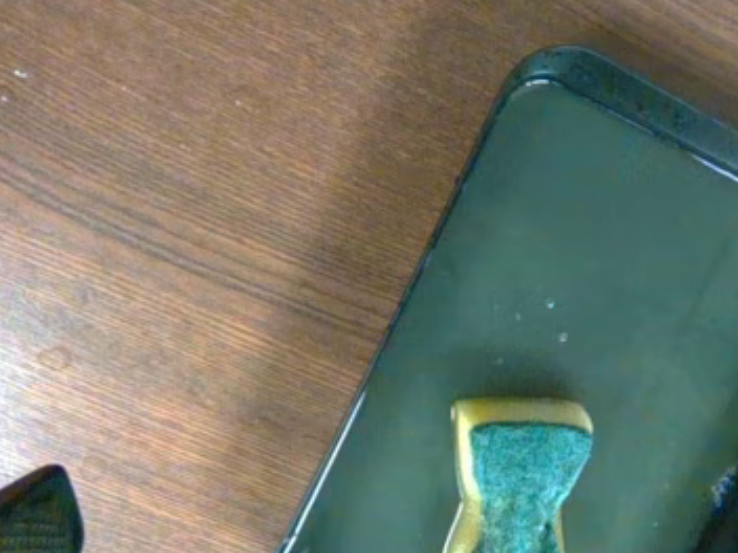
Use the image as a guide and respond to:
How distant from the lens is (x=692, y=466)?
0.303 m

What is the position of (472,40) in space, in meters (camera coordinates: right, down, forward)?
(0.043, -0.098, 0.277)

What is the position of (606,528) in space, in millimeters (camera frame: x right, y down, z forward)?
(110, 116, 308)

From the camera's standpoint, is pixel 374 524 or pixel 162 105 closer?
pixel 162 105

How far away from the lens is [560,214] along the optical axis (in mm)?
286

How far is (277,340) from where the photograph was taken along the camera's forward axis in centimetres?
29.7

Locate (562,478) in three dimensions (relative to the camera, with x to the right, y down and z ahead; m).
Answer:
(0.080, 0.083, 0.275)

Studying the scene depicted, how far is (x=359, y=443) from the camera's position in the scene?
30.2cm

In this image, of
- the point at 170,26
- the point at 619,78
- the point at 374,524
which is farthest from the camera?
the point at 374,524

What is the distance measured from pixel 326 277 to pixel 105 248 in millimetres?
92

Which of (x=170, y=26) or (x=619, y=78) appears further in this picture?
(x=170, y=26)

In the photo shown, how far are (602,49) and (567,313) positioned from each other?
114 mm

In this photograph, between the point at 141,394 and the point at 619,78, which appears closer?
the point at 619,78

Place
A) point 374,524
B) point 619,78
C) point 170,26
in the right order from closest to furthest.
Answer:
point 619,78 < point 170,26 < point 374,524

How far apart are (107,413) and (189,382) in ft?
0.123

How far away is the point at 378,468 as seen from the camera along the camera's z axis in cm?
30.4

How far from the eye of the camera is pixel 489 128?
10.68 inches

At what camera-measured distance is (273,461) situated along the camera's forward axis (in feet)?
1.001

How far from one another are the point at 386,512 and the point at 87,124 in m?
0.209

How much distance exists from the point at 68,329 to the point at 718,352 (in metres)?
0.283

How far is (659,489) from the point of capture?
1.001 feet

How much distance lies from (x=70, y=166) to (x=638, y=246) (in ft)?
0.789

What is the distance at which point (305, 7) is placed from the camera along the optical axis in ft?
0.904
